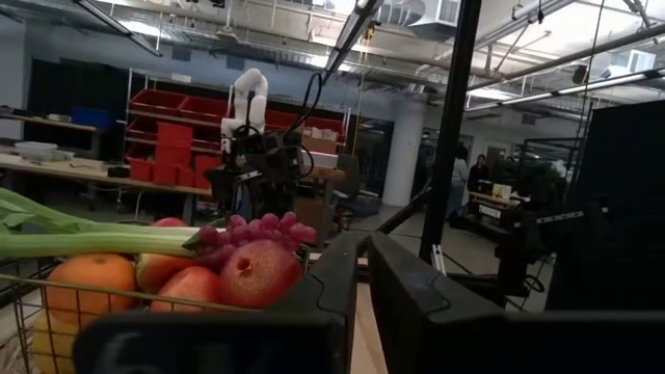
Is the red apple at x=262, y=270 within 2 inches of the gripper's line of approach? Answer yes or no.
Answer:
no
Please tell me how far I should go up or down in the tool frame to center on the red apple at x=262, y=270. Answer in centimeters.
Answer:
The up/down move of the end effector in its own frame that lines it up with the red apple at x=262, y=270 is 11.6 centimeters down.
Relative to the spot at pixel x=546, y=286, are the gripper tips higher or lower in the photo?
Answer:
In the photo, the gripper tips appear higher than the spot at pixel x=546, y=286.
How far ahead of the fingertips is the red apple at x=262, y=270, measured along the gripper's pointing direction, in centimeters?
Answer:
Roughly 16.3 centimeters.
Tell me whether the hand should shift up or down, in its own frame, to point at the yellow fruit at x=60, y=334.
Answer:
To aim directly at the yellow fruit at x=60, y=334, the end effector must shift, in its own frame, down.
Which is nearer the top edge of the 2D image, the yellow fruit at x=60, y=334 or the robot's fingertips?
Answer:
The robot's fingertips are closer to the top edge than the yellow fruit at x=60, y=334.
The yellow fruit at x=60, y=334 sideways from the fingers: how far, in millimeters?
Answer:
271 millimeters left to line up with the yellow fruit at x=60, y=334.
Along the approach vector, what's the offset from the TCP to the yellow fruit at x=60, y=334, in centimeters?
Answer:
Close to 15.3 centimeters.
